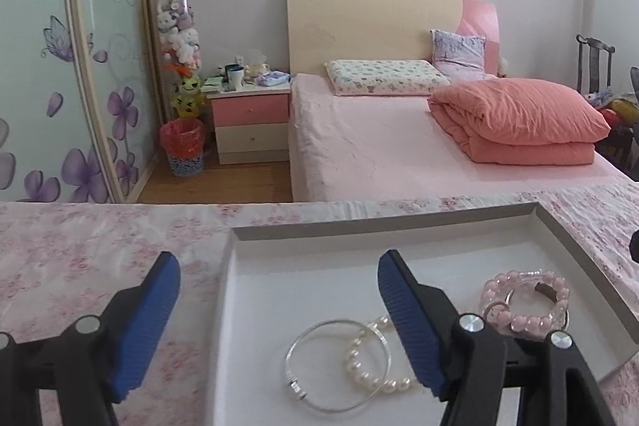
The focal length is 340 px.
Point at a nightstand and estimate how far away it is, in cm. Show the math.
Location: (248, 117)
Endpoints: (247, 83), (252, 162)
Apparent size = sqrt((252 - 247)**2 + (162 - 83)**2) = 79 px
Actual size ~ 47.0 cm
Distance = focal length * actual size / apparent size = 340 * 47.0 / 79 = 202.3 cm
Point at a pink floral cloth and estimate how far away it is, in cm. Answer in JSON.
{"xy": [25, 269], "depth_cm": 28.1}
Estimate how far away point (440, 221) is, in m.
0.296
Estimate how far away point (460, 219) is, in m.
0.296
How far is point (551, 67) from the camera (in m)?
2.084
